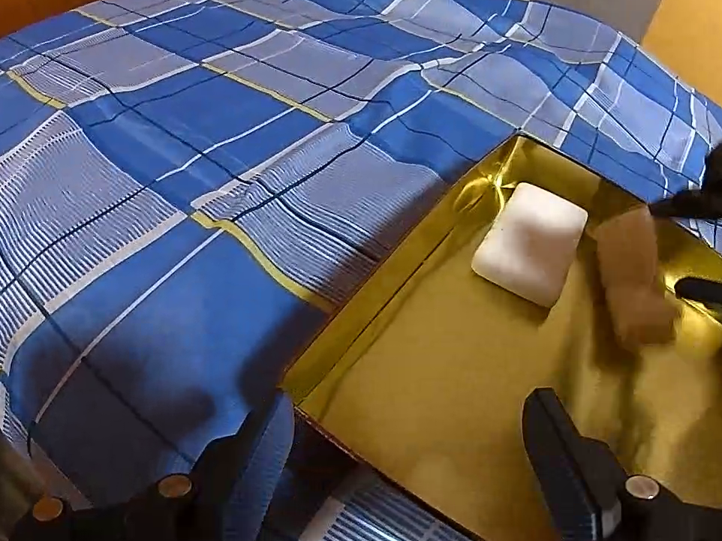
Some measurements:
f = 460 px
1. Do you know how wide the white sponge block is? No need to be exact. Tell me briefly.
The white sponge block measures 6cm across.
2. I need the actual distance from the gold tray seen at column 419, row 375 to the blue plaid cloth seen at column 152, row 185, not the on-screen one. No need to be exact. Use a full sentence.
The 3D distance between the gold tray seen at column 419, row 375 and the blue plaid cloth seen at column 152, row 185 comes to 20cm.
3. Is the white sponge block or is the gold tray the farther one from the camera? Use a full sentence.
Of the white sponge block and the gold tray, the one sitting further away is the white sponge block.
